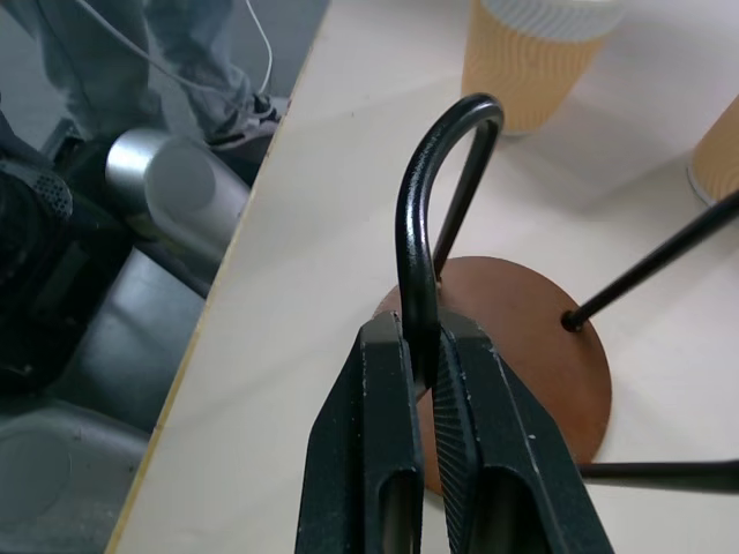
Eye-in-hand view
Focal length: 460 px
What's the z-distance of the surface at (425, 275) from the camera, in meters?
Somewhere near 0.085 meters.

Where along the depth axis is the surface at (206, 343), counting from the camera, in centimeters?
About 20.5 centimeters from the camera.

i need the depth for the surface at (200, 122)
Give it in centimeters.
103.5 centimeters.

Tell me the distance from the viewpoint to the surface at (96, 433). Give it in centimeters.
It's roughly 33.6 centimeters from the lens.

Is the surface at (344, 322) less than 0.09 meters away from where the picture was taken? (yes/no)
no

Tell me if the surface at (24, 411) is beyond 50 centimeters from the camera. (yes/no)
no

